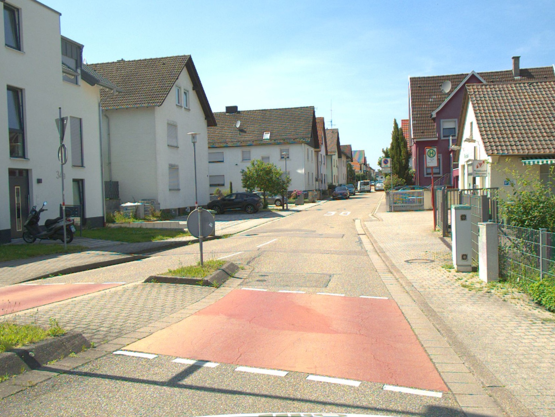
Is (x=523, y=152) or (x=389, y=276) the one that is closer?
(x=389, y=276)

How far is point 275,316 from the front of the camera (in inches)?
313

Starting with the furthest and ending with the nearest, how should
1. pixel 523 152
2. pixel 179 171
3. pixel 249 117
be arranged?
pixel 249 117, pixel 179 171, pixel 523 152

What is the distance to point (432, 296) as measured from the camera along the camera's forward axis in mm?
9309

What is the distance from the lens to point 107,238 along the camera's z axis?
21.6 metres

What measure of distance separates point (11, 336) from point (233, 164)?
63.8 m

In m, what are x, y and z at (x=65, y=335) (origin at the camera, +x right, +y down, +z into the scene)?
(-2.31, 1.32, 6.09)

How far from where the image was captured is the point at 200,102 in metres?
43.7

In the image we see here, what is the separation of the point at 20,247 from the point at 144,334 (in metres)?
13.7

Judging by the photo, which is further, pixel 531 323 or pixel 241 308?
pixel 241 308

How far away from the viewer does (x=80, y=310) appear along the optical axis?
818 cm

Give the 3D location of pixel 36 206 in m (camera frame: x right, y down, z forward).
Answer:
(-9.02, -0.06, 20.89)

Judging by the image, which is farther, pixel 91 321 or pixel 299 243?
pixel 299 243

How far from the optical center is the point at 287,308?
27.5 ft

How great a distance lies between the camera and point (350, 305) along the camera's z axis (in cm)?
876

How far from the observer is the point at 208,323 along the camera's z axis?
24.1 ft

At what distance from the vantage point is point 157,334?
6870mm

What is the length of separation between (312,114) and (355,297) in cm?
6427

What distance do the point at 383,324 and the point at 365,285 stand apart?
10.8 feet

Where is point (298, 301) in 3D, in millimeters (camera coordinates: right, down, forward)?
(332, 1422, 9061)

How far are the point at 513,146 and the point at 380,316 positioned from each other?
60.2 ft

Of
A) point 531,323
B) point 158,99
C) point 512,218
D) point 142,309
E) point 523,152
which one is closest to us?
point 531,323

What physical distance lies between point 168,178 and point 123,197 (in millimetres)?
3196
